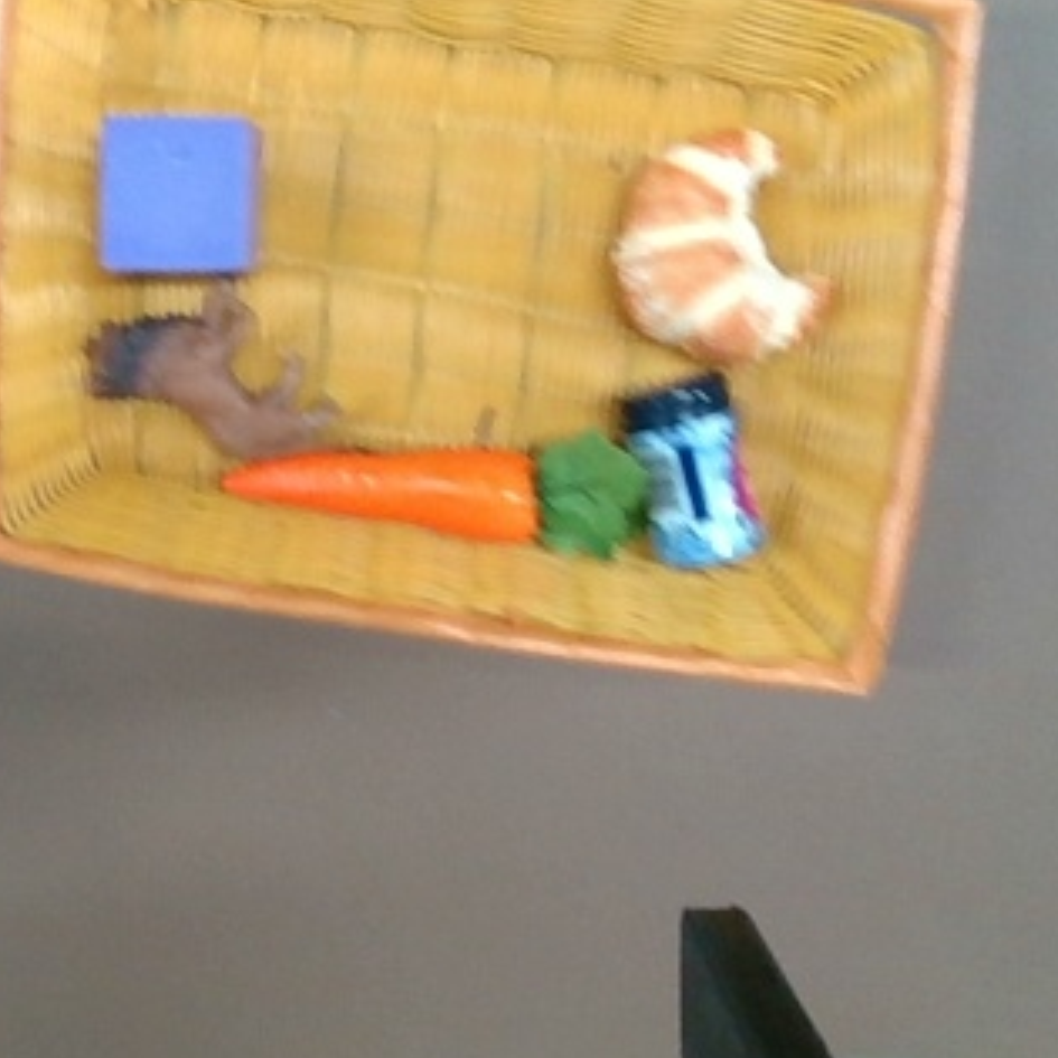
Poking the cube at (176, 176) so it drifts away from the croissant: right or left side, as the camera sees it?
Answer:
Right
If the arm was aimed at the carrot but stopped at the croissant, on which side of its target did it miss, right or left?
Answer:
Right
Suppose a drawer is sized exactly for the yellow tray at (461, 85). Could the cube at (176, 176) go in it?
Answer:
Yes
If the photo is flipped horizontally, on which side of the carrot would the cube at (176, 176) appear: left or right?
Answer:
Right
